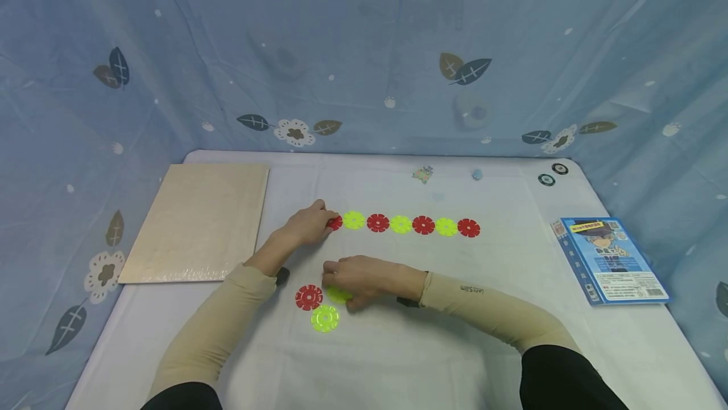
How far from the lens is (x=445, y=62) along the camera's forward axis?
0.441 m

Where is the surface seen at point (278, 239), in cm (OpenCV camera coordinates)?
(-13.1, 5.8, 41.2)

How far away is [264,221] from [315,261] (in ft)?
0.485

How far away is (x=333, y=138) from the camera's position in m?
0.620

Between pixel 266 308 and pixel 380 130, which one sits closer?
pixel 266 308

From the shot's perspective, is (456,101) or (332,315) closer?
(332,315)

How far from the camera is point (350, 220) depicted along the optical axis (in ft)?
1.870

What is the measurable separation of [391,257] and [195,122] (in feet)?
1.750

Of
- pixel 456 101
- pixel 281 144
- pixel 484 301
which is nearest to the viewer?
pixel 484 301

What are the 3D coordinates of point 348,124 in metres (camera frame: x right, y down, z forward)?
(-0.031, -0.193, 0.571)

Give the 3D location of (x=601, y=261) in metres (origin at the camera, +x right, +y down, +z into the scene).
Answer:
(0.454, 0.119, 0.505)

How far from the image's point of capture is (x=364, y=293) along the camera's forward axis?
16.52 inches

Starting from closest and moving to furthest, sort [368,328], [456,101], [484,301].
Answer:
1. [484,301]
2. [368,328]
3. [456,101]

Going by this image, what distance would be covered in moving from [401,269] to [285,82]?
0.431 metres

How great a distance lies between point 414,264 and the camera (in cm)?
52.7

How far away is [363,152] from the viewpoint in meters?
0.659

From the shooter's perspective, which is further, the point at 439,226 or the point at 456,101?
the point at 439,226

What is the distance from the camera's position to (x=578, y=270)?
51.6 cm

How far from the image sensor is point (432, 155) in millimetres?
670

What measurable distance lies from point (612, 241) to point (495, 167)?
0.940 ft

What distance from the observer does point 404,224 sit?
56.9 centimetres

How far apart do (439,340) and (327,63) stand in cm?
56.2

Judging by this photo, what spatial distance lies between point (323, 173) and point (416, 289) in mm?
374
